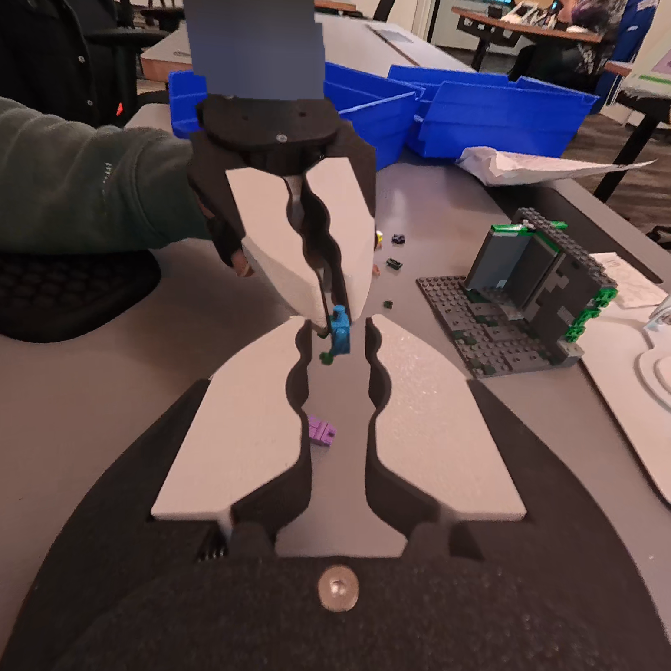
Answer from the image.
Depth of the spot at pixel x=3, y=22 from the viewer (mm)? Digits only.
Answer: 878
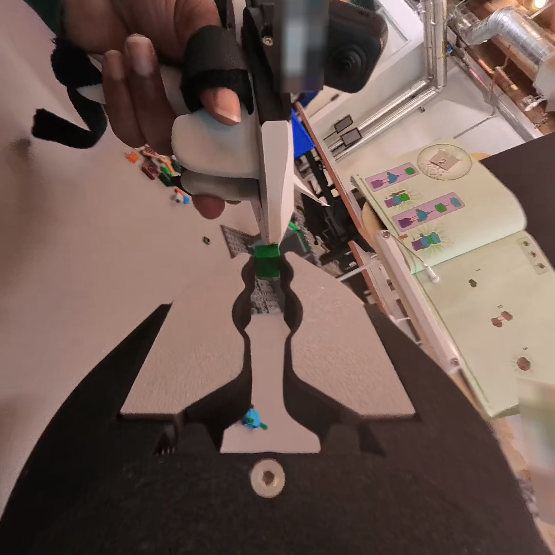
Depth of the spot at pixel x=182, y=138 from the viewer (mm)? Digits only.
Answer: 134
